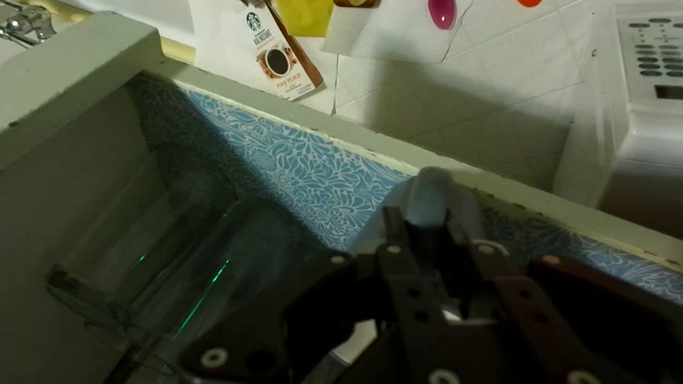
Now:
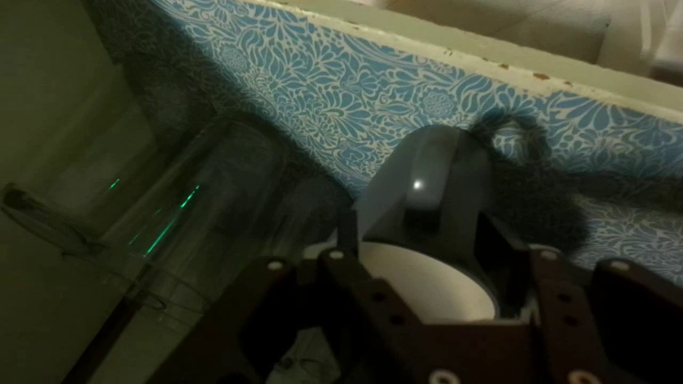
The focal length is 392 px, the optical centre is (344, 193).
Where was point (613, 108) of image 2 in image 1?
[574, 234]
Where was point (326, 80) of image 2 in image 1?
[342, 186]
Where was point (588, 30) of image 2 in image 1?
[555, 123]
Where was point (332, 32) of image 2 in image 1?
[353, 154]
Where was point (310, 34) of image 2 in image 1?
[334, 153]
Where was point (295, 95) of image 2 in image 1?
[313, 193]
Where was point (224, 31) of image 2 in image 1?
[258, 141]
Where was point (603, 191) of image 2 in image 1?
hidden
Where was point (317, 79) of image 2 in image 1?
[334, 184]
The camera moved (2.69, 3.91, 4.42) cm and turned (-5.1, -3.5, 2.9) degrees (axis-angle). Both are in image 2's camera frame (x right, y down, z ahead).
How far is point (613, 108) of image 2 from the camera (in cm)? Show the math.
In image 1: (574, 234)
Lens distortion: small
With the camera's turn undone = (574, 234) rotated by (5.1, 3.5, -2.9) degrees = (607, 187)
Disparity in y = 187 - 108 = 79 px
Pixels from centre = 187 - 193 = -6 px
Depth = (focal length · move down - pixels from centre · move ahead) / disparity = (392 · 3.91 - (-6) · 4.42) / 79 = (1532.72 - (-26.52)) / 79 = 1559.24 / 79 = 19.7 cm
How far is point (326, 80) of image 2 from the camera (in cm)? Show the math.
In image 1: (342, 186)
Lens distortion: small
With the camera's turn undone = (342, 186) rotated by (5.1, 3.5, -2.9) degrees = (365, 150)
Disparity in y = 150 - 80 = 70 px
Pixels from centre = 150 - 193 = -43 px
Depth = (focal length · move down - pixels from centre · move ahead) / disparity = (392 · 3.91 - (-43) · 4.42) / 70 = (1532.72 - (-190.06)) / 70 = 1722.78 / 70 = 24.6 cm
